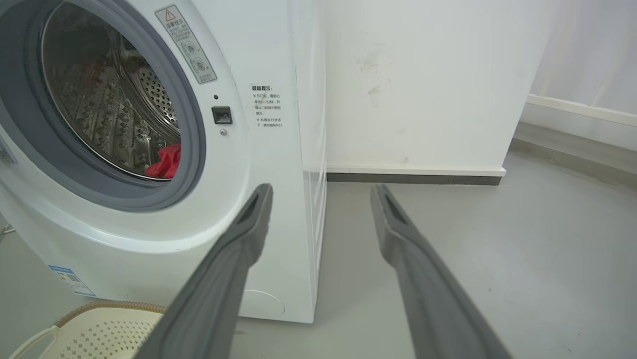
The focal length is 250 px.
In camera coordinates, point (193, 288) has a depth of 0.065 m.
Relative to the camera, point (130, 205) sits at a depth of 0.413 m.
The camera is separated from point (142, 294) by 0.536 m.
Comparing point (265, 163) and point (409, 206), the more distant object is point (409, 206).
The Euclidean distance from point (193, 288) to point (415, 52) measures 0.876 m.
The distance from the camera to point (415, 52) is 0.756 m.
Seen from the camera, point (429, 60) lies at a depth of 0.762 m.
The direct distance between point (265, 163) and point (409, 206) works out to 0.707 m.
